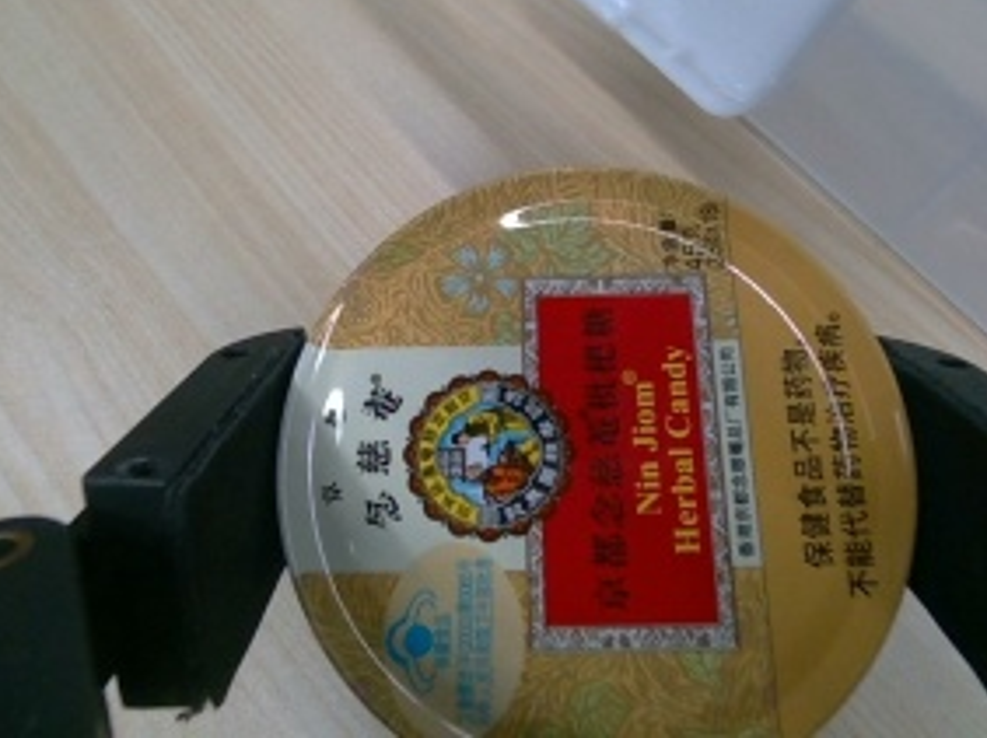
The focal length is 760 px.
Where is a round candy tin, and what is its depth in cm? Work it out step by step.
Pixel: (600, 480)
Edge pixels: (285, 452), (908, 452)
Size in pixels = 908 - 285 = 623 px
Real size ≈ 6.4 cm
Distance from the camera = focal length · real size / size in pixels = 760 · 6.4 / 623 = 7.8 cm
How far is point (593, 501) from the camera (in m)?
0.076
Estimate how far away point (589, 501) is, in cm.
7.6
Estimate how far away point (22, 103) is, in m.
0.177
